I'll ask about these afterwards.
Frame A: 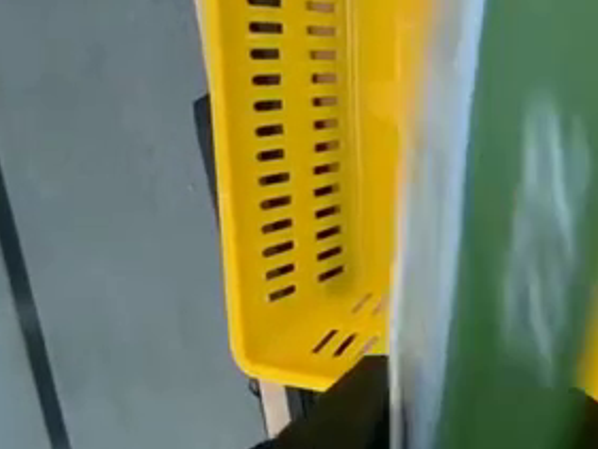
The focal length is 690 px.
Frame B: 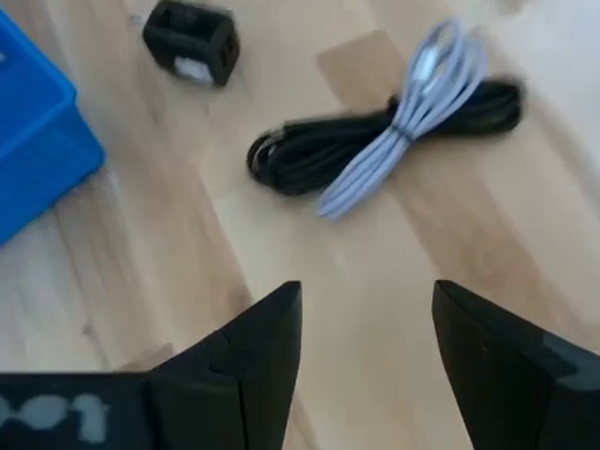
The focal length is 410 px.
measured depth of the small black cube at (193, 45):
21 cm
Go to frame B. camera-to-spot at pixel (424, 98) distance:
19 cm
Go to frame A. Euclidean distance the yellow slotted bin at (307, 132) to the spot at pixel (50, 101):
148 cm
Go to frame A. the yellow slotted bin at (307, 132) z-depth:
21 cm
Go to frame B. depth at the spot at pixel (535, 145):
22 cm
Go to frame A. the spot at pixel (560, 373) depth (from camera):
6 cm
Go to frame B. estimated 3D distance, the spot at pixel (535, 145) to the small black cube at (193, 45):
19 cm
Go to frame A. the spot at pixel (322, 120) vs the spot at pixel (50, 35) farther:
the spot at pixel (50, 35)
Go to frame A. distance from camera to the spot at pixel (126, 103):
146 cm
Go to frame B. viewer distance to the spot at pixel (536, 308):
19 cm
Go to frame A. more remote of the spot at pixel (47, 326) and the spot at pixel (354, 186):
the spot at pixel (47, 326)
